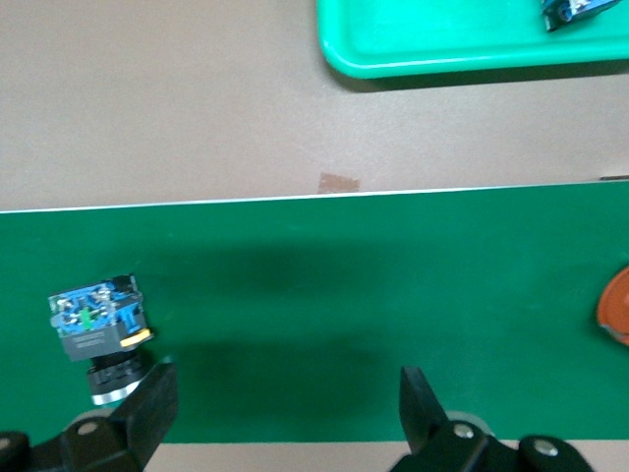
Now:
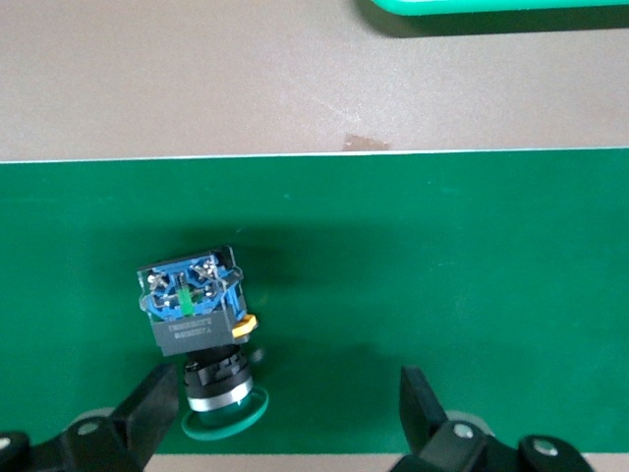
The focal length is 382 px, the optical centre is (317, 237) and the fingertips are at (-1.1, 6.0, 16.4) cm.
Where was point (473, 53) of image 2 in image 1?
[425, 103]
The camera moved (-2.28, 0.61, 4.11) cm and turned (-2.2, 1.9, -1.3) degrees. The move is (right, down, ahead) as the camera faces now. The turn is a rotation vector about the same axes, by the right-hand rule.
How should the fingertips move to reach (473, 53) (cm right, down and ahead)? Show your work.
In image 1: (425, 103)
Lens distortion: small
Corrected for the turn = (425, 103) rotated by (2.2, -1.9, 1.3) degrees = (416, 90)
Shift in x = 416 - 473 = -57 px
Pixels from centre = 416 - 317 = 99 px
Depth = (focal length * move right - pixels from centre * move ahead) / shift = (382 * (-2.28) - 99 * 4.11) / (-57) = (-870.96 - 406.89) / (-57) = -1277.85 / (-57) = 22.4 cm
Right of the camera: about 9.3 cm
Down from the camera: about -11.0 cm
Offset = (right, down, depth) - fingertips = (9.3, -11.0, 22.4) - (-1.1, 6.0, 16.4) = (10.4, -17.0, 6.0) cm
Would closing now pinch that exact spot? no
